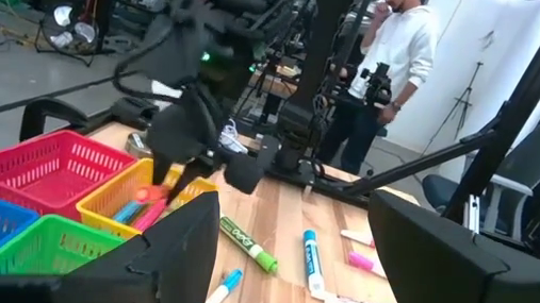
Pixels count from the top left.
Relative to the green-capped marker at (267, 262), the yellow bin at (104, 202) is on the left in the image.
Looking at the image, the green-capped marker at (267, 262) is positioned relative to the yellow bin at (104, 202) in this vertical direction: down.
